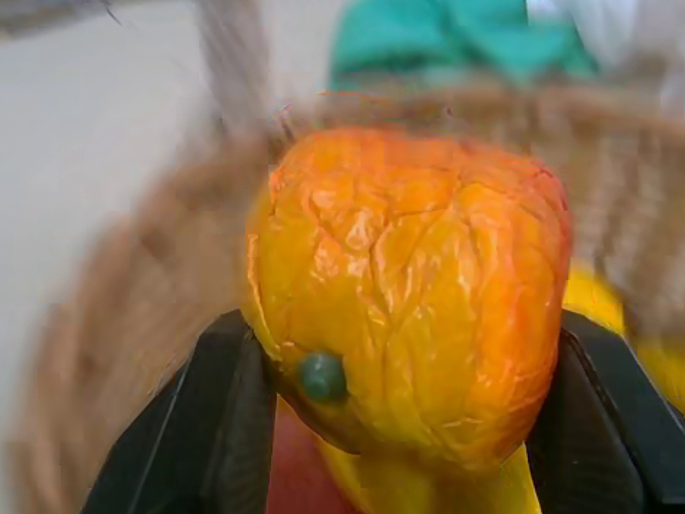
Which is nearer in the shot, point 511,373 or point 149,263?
point 511,373

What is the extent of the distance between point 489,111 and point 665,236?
78 millimetres

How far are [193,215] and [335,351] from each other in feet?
0.378

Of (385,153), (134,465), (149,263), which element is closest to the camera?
(134,465)

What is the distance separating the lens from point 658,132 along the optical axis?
0.185 metres

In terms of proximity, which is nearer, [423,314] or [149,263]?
[423,314]

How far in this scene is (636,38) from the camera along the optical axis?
0.399 meters

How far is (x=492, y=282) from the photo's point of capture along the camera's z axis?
71mm

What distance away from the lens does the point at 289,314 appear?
0.259ft

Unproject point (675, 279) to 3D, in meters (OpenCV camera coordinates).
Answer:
(0.121, 0.008, 0.203)

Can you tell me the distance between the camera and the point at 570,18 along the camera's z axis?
0.428 meters

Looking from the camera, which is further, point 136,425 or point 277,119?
point 277,119

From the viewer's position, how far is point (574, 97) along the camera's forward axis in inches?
7.61

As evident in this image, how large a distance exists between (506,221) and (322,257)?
0.99 inches

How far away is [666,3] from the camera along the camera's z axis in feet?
1.210

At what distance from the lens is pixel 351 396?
0.076m

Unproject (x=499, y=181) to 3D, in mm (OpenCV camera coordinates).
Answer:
(22, -11, 81)

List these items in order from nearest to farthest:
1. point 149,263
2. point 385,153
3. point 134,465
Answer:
point 134,465 < point 385,153 < point 149,263

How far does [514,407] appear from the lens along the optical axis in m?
0.071

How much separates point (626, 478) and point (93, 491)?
5.8 cm

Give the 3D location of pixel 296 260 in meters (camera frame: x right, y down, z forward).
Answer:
(-0.006, 0.001, 0.079)

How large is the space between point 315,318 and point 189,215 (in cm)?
11.2

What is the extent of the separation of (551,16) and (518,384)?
43.7 cm
